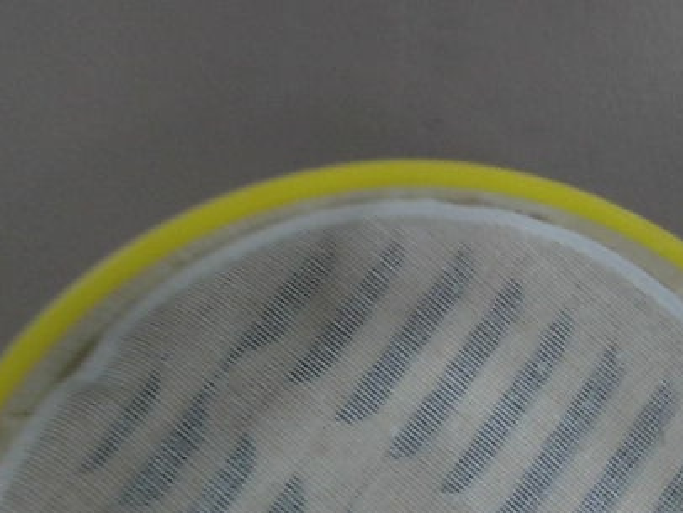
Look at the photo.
what depth is pixel (281,84) at
Measure in inches. Answer in a sentence.
The z-distance from the camera to pixel (281,84) is 9.5 in.

What's the depth to pixel (7,411) (inches)? Answer in a sentence.
The image puts pixel (7,411) at a depth of 6.6 in.

am i right that pixel (545,212) is further from camera than pixel (83,73)
Yes or no?
No.

Out of pixel (394,26) and pixel (229,224), which is closer in? Answer in a sentence.
Weighing pixel (394,26) against pixel (229,224) for camera distance, the nearer is pixel (229,224).

I want to know how far pixel (197,239) is from the camera. Measure in inches. Answer in a sentence.
Pixel (197,239) appears at a camera distance of 6.7 in.

